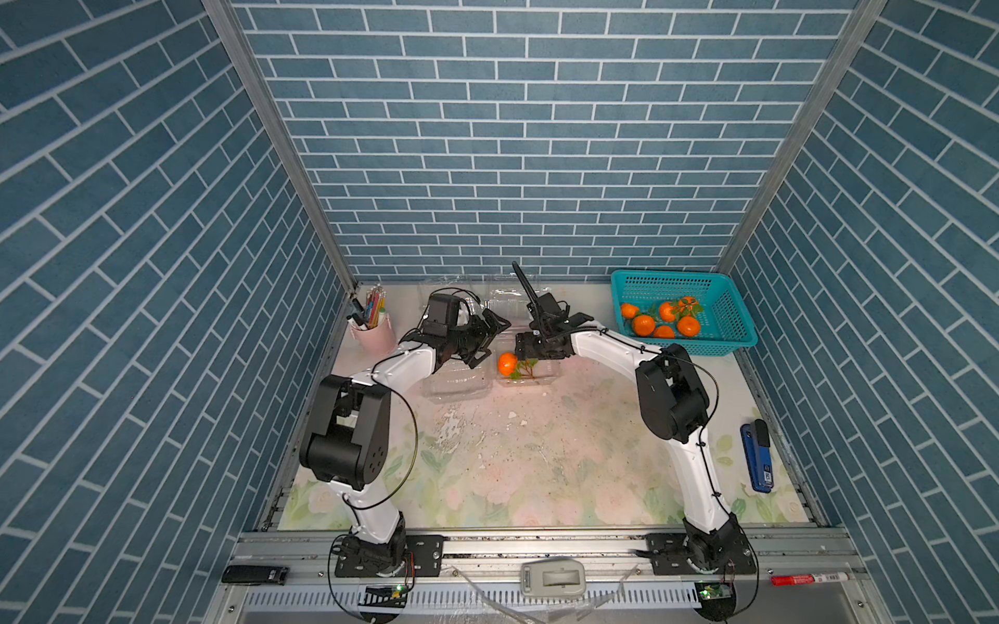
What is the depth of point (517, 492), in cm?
83.4
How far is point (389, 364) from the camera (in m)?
0.588
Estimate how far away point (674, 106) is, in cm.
86.0
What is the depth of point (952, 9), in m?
0.602
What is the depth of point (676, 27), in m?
0.745
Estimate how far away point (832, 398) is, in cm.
80.9
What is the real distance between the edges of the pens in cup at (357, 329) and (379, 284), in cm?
13.1
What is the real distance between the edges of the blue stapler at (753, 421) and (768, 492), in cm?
14.9
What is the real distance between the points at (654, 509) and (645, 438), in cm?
15.8
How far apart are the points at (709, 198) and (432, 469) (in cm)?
99.3
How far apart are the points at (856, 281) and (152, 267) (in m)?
1.239
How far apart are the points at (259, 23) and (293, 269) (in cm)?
50.7
